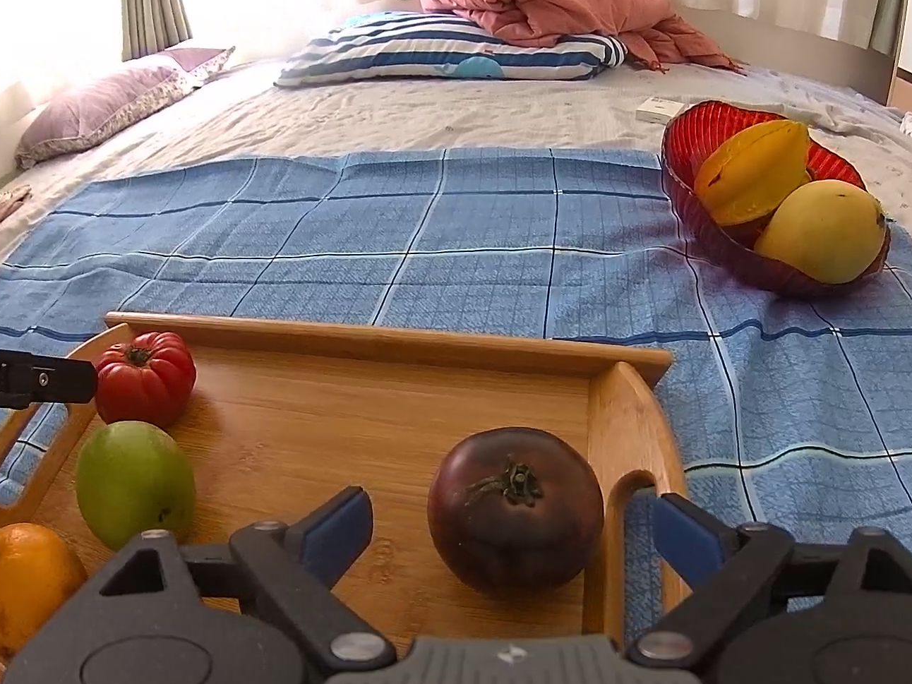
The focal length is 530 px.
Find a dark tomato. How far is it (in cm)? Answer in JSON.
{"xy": [514, 506], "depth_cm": 17.3}
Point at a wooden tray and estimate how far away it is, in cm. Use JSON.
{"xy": [294, 414], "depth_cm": 25.6}
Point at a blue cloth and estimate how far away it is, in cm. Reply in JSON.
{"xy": [879, 407], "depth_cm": 26.7}
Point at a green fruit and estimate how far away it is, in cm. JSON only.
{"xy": [133, 474], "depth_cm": 16.8}
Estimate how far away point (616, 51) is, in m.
0.907
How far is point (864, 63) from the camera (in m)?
1.179
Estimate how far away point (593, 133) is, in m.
0.627
